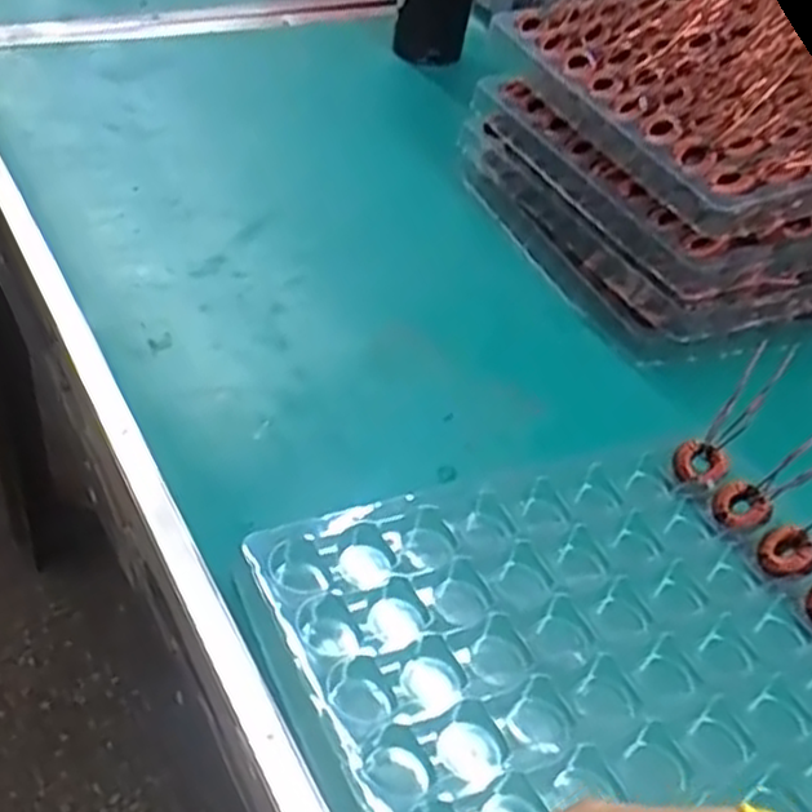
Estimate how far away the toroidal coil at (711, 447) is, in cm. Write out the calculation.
Opposite edges: (796, 344), (681, 484)
Real span ~ 10.0 cm
Span in the image = sqrt((796 - 681)**2 + (484 - 344)**2) = 181 px
Focal length ~ 900 px
Distance = focal length * real span / span in the image = 900 * 10.0 / 181 = 49.7 cm
